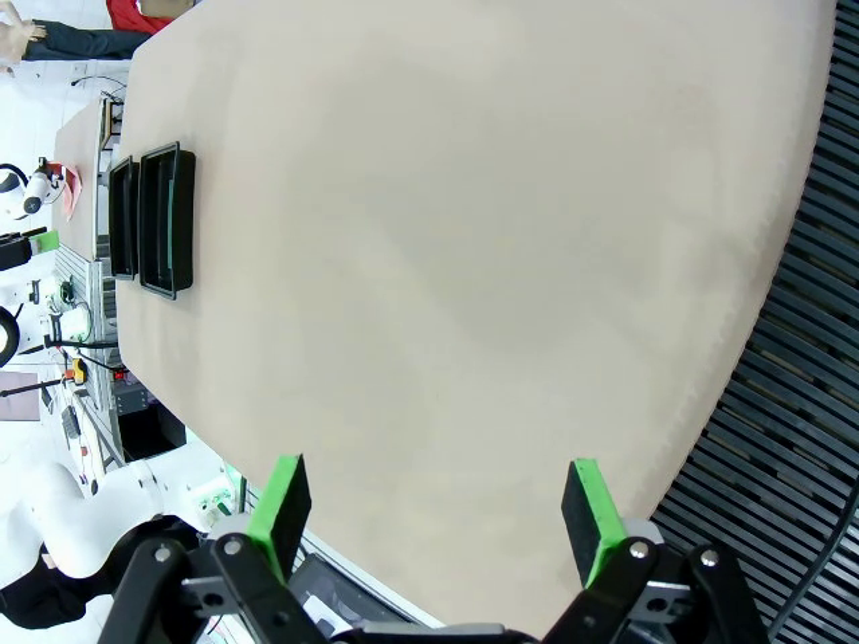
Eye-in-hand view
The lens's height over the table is 25 cm.
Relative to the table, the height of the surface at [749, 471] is 2 cm.
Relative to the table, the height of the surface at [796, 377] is 2 cm.
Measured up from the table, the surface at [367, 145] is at 0 cm.
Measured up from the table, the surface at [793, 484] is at 2 cm.
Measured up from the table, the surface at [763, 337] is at 2 cm.
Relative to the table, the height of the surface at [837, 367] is 2 cm.
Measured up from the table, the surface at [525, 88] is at 0 cm.
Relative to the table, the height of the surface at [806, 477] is 2 cm.
